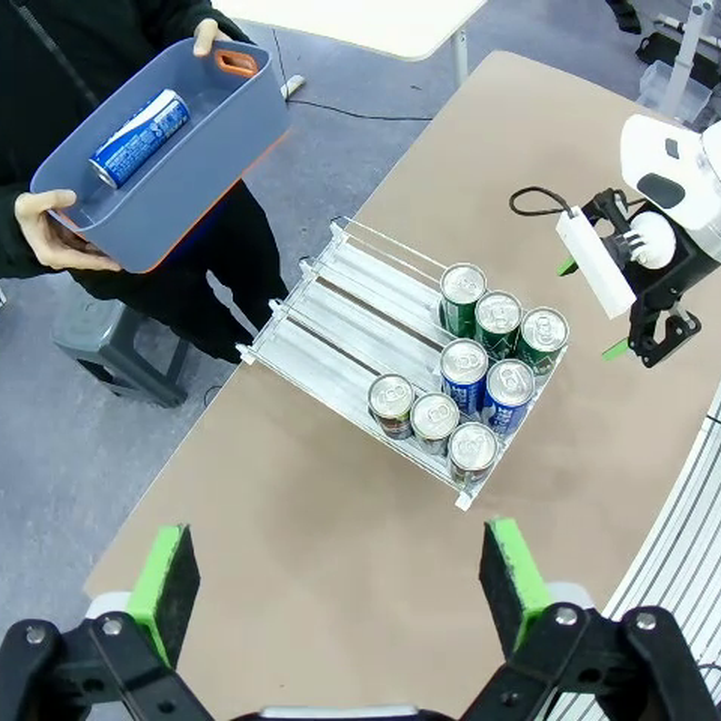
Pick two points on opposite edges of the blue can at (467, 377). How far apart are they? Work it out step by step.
Actual size ≈ 4.4 cm
Edges: (442, 377), (484, 377)
Size in pixels = 484 - 442 = 42 px
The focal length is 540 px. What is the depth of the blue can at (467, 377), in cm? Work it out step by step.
Distance = focal length * actual size / size in pixels = 540 * 4.4 / 42 = 56.6 cm
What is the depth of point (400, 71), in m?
2.13
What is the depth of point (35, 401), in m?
1.91
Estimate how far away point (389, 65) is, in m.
2.15
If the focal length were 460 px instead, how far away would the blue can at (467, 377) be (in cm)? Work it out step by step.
Distance = focal length * actual size / size in pixels = 460 * 4.4 / 42 = 48.2 cm
